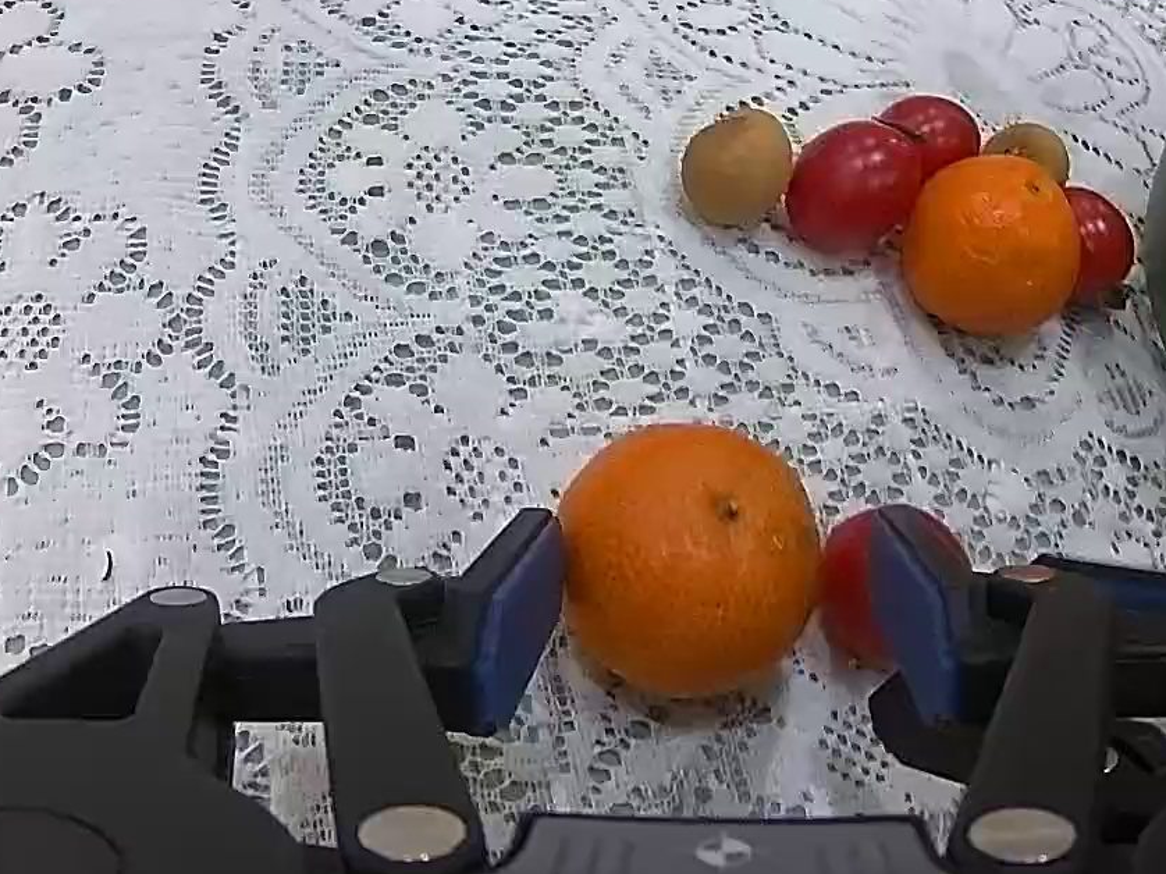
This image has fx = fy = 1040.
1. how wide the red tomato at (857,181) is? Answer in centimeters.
Maybe 3.0 cm.
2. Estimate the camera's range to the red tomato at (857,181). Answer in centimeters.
That's 24.5 cm.
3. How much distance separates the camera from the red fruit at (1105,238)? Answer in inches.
The red fruit at (1105,238) sits about 10.5 in away.
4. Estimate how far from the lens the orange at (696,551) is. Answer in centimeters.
The camera is 14.8 cm from the orange at (696,551).
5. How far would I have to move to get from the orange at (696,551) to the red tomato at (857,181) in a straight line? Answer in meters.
Around 0.121 m.
